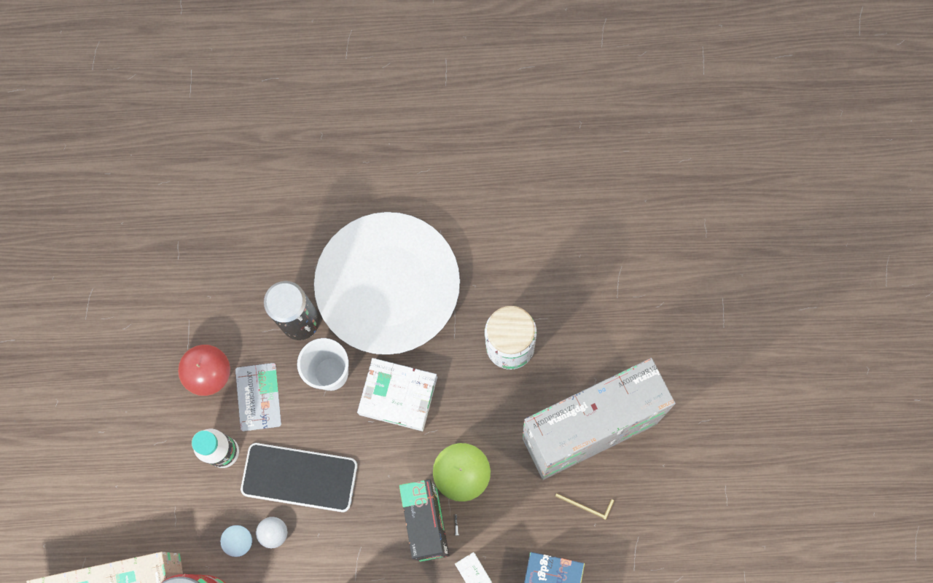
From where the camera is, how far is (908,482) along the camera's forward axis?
5.703 ft

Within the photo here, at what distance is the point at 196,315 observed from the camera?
1.814m

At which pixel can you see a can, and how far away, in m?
[291, 310], 1.674 m

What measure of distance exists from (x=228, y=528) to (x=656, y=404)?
1.902 ft

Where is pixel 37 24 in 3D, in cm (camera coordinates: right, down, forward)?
(-61.4, -38.2, 191.4)

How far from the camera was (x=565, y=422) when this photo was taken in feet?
5.103

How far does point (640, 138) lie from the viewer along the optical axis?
185.1 cm

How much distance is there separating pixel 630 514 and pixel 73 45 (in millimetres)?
1018

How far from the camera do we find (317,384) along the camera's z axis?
175.2cm

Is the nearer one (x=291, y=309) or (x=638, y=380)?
(x=638, y=380)

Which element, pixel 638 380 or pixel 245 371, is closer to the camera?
pixel 638 380

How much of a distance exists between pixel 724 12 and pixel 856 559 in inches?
30.26

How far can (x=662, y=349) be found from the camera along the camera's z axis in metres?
1.786

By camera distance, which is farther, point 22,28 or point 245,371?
point 22,28

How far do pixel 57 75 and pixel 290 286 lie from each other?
515 millimetres

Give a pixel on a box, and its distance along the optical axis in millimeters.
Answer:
(424,520), 1568 millimeters

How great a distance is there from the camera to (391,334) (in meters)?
1.791

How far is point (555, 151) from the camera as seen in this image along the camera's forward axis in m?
1.850

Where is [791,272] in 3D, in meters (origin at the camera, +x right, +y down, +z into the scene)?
(0.439, -0.025, 1.803)
